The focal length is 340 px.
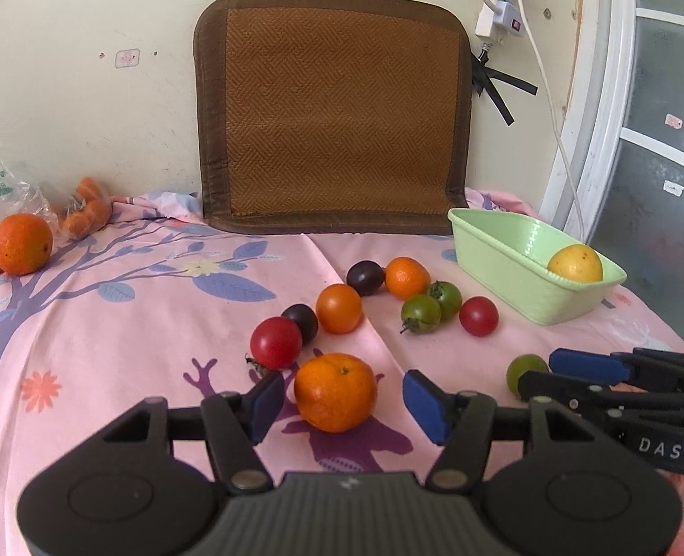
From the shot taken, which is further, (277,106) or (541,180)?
(541,180)

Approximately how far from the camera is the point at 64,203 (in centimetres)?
31.9

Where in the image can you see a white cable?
(554,121)

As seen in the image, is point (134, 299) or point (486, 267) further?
point (486, 267)

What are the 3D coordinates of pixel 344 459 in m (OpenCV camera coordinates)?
(0.001, 0.083, 0.140)

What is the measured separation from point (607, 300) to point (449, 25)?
43.7cm

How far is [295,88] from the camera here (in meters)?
0.380

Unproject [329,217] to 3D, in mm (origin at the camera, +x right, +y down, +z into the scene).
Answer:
(-15, -74, 410)

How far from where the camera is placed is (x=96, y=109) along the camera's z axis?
1.025 feet

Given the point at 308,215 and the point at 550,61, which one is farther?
the point at 550,61

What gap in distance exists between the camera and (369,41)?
365 millimetres

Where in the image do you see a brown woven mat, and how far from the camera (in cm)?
[336, 109], 40.6 cm

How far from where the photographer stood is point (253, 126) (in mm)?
390

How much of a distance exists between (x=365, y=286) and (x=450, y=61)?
14.95 inches

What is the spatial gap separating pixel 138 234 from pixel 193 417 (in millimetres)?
323

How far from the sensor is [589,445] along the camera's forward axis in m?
0.057

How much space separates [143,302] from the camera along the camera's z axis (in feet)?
0.721

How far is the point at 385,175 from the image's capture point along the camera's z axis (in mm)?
464

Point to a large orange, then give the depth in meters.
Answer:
(336, 392), 0.141 meters

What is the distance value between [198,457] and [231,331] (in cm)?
9.5
